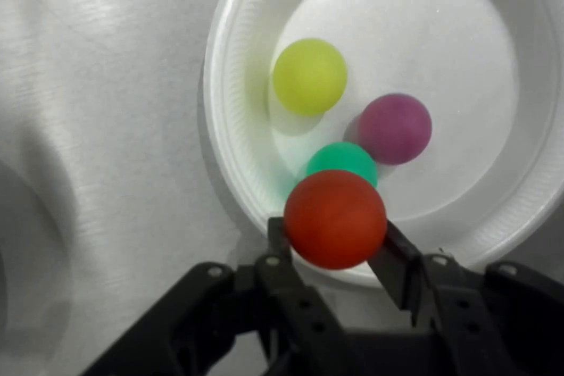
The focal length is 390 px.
Measured across, the orange-red ball at (x=334, y=210) comes to 3.9 cm.
The width of the yellow ball at (x=310, y=72) is 3.8 cm.
The camera depth at the orange-red ball at (x=334, y=210) is 14.0 cm.
